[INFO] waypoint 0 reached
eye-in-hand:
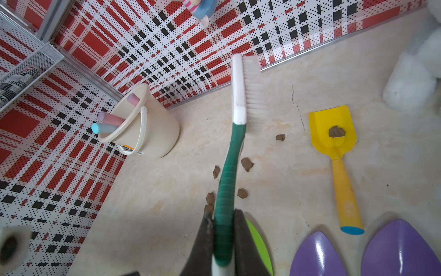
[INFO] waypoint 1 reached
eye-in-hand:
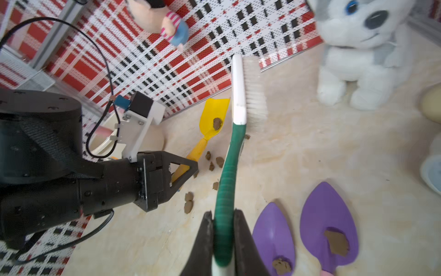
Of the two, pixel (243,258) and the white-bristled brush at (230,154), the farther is the white-bristled brush at (230,154).
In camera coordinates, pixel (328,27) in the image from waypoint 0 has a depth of 17.6 inches.
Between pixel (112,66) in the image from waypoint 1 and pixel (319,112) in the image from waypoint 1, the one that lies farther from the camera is pixel (112,66) in the image from waypoint 1.
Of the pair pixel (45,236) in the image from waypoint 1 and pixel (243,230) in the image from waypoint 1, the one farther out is pixel (45,236) in the image from waypoint 1.
